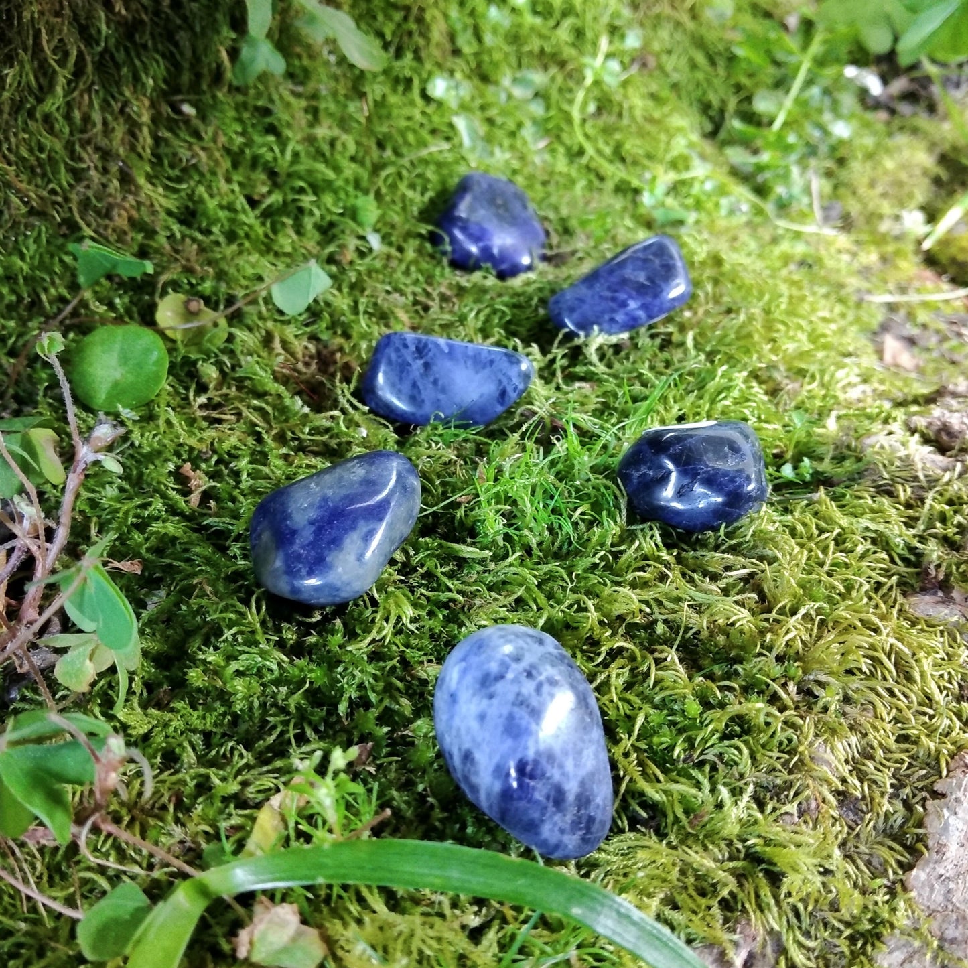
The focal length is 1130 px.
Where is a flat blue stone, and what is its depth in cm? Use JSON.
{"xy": [524, 739], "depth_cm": 11.8}
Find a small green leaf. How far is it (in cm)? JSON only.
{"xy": [119, 367], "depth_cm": 14.9}
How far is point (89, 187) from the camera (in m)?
0.161
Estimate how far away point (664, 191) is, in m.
0.200
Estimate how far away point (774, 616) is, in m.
0.140
